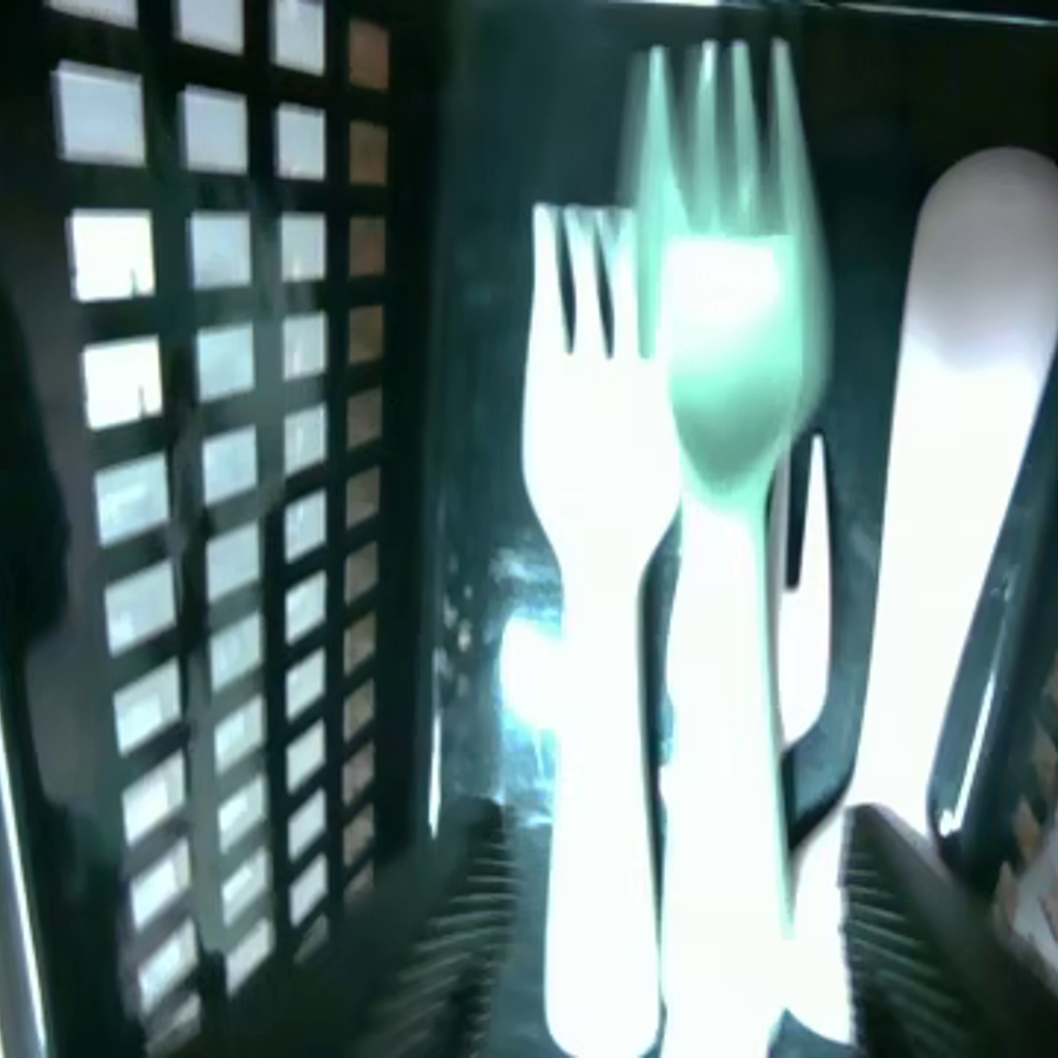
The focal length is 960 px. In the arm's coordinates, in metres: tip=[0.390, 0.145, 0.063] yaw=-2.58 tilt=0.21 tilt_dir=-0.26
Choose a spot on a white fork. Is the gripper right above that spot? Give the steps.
White fork: pixel (598, 424)
Where the gripper would land: (729, 631)
Offset right in the image ≈ -0.021 m
Offset up in the image ≈ 0.034 m
Image right, in the arm's axes = (cos(yaw), sin(yaw)) = (cos(-2.58), sin(-2.58)) = (-0.846, -0.533)
Image up, in the arm's axes = (-sin(yaw), cos(yaw)) = (0.533, -0.846)
Move = offset right * image right + offset up * image up = -0.021 * (-0.846, -0.533) + 0.034 * (0.533, -0.846) = (0.036, -0.018) m
New position = tip + move = (0.390, 0.145) + (0.036, -0.018) = (0.426, 0.127) m
Distance to move = sqrt(0.036^2 + (-0.018)^2) = 0.040 m
Lined up (within 0.02 m)? 0.040 >= 0.02, so no
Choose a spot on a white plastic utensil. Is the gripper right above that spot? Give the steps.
White plastic utensil: pixel (727, 204)
Where the gripper would land: (729, 631)
Offset right in the image ≈ -0.002 m
Offset up in the image ≈ 0.066 m
Image right, in the arm's axes = (cos(yaw), sin(yaw)) = (cos(-2.58), sin(-2.58)) = (-0.846, -0.533)
Image up, in the arm's axes = (-sin(yaw), cos(yaw)) = (0.533, -0.846)
Move = offset right * image right + offset up * image up = -0.002 * (-0.846, -0.533) + 0.066 * (0.533, -0.846) = (0.037, -0.055) m
New position = tip + move = (0.390, 0.145) + (0.037, -0.055) = (0.427, 0.090) m
Distance to move = sqrt(0.037^2 + (-0.055)^2) = 0.066 m
Lined up (within 0.02 m)? 0.066 >= 0.02, so no
